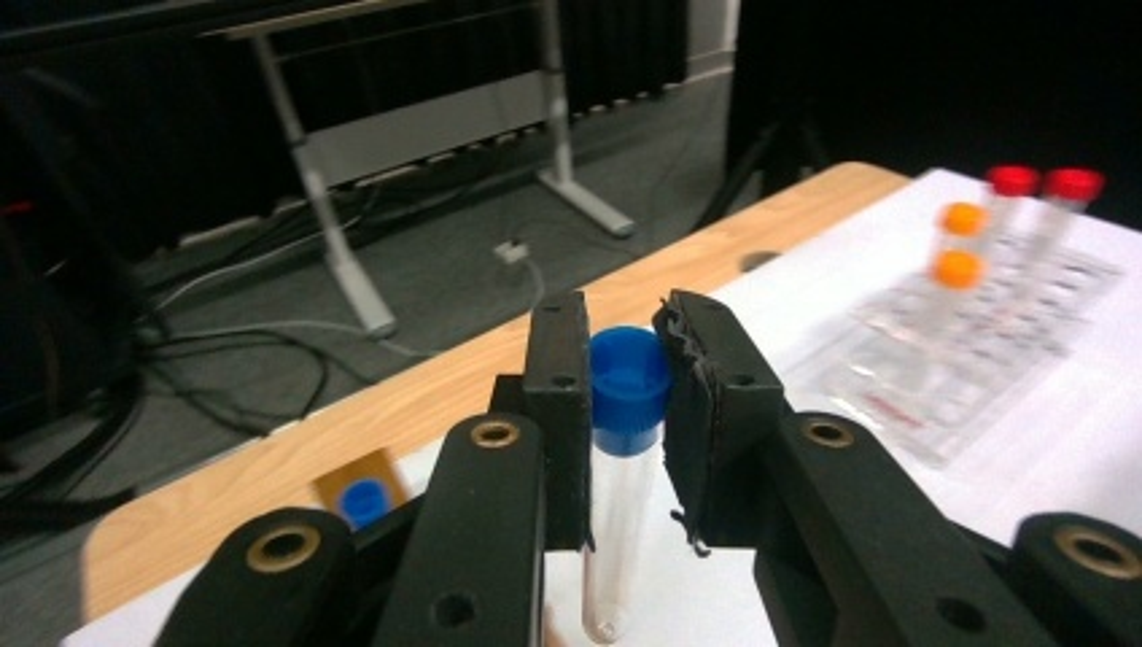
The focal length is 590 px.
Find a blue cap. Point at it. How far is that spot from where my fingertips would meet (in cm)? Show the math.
Where the fingertips would meet: at (620, 363), depth: about 11.4 cm
Blue cap: at (628, 357), depth: about 9.7 cm
Forward = object depth - fingertip depth = 9.7 - 11.4 = -1.7 cm
Right of the fingertips: about 0.0 cm
Down from the fingertips: about -0.2 cm
Distance = sqrt(forward^2 + right^2 + down^2) = sqrt((-1.7)^2 + 0.0^2 + (-0.2)^2) = 1.7 cm
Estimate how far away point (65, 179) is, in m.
1.099
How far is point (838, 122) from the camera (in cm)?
143.3
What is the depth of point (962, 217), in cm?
32.5
